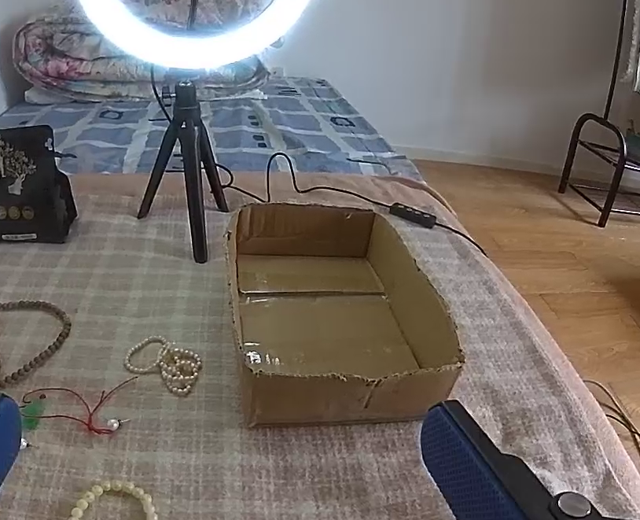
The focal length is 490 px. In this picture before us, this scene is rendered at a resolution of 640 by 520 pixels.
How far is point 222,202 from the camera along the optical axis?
64.7 centimetres

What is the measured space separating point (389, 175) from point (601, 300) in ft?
2.67

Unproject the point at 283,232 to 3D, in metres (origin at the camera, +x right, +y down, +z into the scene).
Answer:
(-0.041, -0.031, 0.542)

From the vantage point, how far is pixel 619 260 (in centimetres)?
146.6

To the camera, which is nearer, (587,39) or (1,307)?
(1,307)

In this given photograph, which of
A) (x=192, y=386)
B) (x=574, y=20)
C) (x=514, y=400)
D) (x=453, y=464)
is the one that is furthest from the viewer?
(x=574, y=20)

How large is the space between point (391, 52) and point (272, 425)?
173.0 centimetres

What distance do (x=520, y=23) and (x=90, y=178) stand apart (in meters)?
1.86

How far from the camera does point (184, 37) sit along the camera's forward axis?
0.46 meters

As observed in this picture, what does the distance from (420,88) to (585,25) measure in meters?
0.92

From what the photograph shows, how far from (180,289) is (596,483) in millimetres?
440

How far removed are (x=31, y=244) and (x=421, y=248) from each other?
19.30 inches

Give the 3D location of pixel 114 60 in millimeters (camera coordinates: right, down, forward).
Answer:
(-535, -545, 1142)

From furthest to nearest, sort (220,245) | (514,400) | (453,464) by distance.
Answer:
(220,245) > (514,400) > (453,464)

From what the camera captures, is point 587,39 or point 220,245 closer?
point 220,245

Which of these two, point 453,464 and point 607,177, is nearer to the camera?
point 453,464

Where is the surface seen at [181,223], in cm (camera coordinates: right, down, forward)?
(-17.7, -4.8, 60.2)

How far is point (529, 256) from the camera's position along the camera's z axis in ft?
4.58

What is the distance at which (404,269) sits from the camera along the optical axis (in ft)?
1.57

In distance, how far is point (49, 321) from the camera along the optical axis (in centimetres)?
40.2

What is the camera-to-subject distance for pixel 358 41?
172.7 cm

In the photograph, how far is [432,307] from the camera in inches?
16.46

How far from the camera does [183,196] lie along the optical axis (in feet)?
2.21
